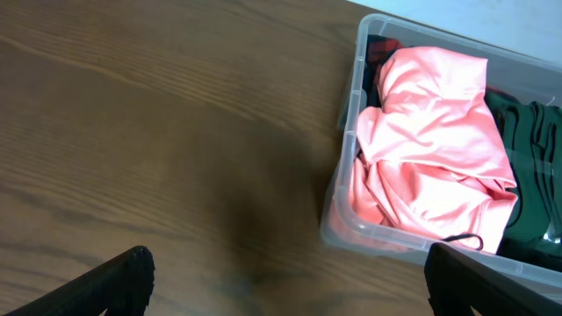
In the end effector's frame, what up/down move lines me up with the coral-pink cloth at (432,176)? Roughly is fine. down: 5 centimeters
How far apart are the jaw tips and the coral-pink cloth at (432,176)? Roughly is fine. around 19 centimeters
